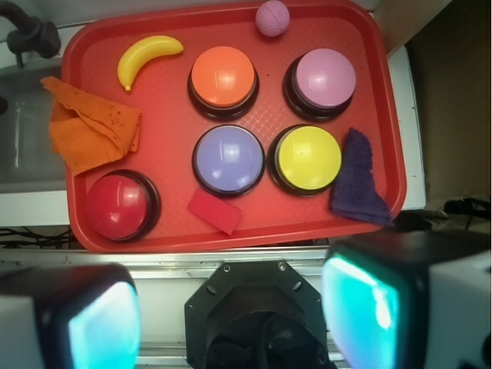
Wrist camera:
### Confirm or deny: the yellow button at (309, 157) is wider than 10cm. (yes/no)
No

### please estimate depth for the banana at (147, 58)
About 29.8cm

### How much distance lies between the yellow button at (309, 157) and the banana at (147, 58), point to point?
About 22.5cm

